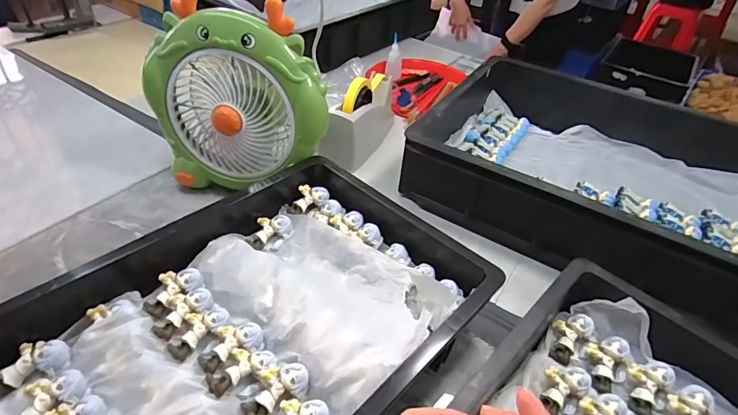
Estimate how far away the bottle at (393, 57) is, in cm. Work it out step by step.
Edges: (397, 34), (391, 80)
Physical span ≈ 11.1 cm
Span in the image = √((397 − 391)² + (80 − 34)²) = 46 px
Focal length ≈ 420 px
Depth = focal length × physical span / span in the image = 420 × 11.1 / 46 = 101.3 cm
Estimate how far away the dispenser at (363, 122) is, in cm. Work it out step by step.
Edges: (385, 75), (334, 162)
Physical span ≈ 18.8 cm
Span in the image = √((385 − 334)² + (162 − 75)²) = 101 px
Depth = focal length × physical span / span in the image = 420 × 18.8 / 101 = 78.2 cm
